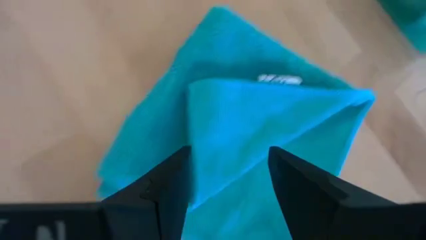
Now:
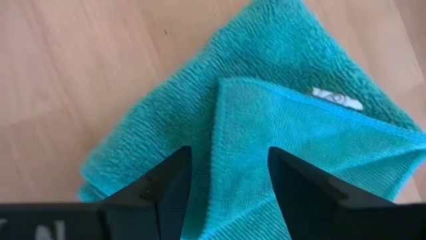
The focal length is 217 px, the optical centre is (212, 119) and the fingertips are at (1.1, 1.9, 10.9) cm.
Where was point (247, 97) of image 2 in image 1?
[209, 94]
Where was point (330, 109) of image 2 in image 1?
[275, 88]
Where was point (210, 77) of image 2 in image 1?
[180, 85]
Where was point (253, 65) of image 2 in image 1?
[210, 69]
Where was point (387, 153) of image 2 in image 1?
[332, 111]
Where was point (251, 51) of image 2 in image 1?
[207, 59]
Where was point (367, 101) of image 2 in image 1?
[306, 76]
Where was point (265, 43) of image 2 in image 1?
[216, 51]
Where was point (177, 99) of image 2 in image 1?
[157, 108]
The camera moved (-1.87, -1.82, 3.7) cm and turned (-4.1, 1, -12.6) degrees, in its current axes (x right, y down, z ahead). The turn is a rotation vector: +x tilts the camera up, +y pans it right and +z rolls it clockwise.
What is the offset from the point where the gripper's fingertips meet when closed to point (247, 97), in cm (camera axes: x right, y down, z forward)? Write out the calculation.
Match in image 1: (209, 94)
Lens distortion: small
Without the rotation = (209, 94) rotated by (4.1, -1, 12.6) degrees = (212, 78)
Disparity in x = 212 - 247 = -35 px
Pixels from centre = 212 - 212 = 0 px
Depth = (focal length × move right - pixels from centre × move ahead) / disparity = (217 × (-1.87) - 0 × 3.7) / (-35) = (-405.79 - 0) / (-35) = -405.79 / (-35) = 11.6 cm
Right of the camera = (x - centre x) × depth / focal length = (247 - 212) × 11.6 / 217 = 1.9 cm
Down from the camera = (y - centre y) × depth / focal length = (97 - 119) × 11.6 / 217 = -1.2 cm
From the fingertips = (right, down, depth) - fingertips = (1.9, -1.2, 11.6) - (1.1, 1.9, 10.9) = (0.8, -3.1, 0.7) cm
Would closing now pinch that exact spot? no
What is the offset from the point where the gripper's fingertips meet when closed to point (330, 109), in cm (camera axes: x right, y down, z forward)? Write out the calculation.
Match in image 1: (275, 88)
Lens distortion: small
Without the rotation = (275, 88) rotated by (4.1, -1, 12.6) degrees = (279, 87)
Disparity in x = 279 - 330 = -51 px
Pixels from centre = 279 - 212 = 67 px
Depth = (focal length × move right - pixels from centre × move ahead) / disparity = (217 × (-1.87) - 67 × 3.7) / (-51) = (-405.79 - 247.9) / (-51) = -653.69 / (-51) = 12.8 cm
Right of the camera = (x - centre x) × depth / focal length = (330 - 212) × 12.8 / 217 = 7.0 cm
Down from the camera = (y - centre y) × depth / focal length = (109 - 119) × 12.8 / 217 = -0.6 cm
From the fingertips = (right, down, depth) - fingertips = (7.0, -0.6, 12.8) - (1.1, 1.9, 10.9) = (5.9, -2.5, 1.9) cm
Would closing now pinch that exact spot? no
